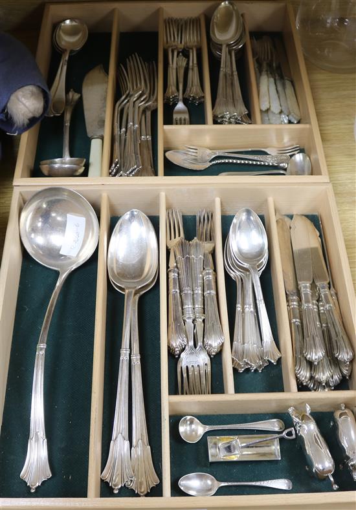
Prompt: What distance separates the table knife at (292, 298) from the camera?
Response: 97.7 centimeters from the camera.

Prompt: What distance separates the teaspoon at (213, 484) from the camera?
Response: 88.0 centimeters from the camera.

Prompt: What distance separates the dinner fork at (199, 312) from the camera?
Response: 96.6 centimeters from the camera.

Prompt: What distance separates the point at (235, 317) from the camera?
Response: 96.9 centimeters from the camera.

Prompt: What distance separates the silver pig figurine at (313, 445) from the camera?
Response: 88.4 centimeters from the camera.

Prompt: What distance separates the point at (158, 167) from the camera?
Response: 104.9 centimeters from the camera.

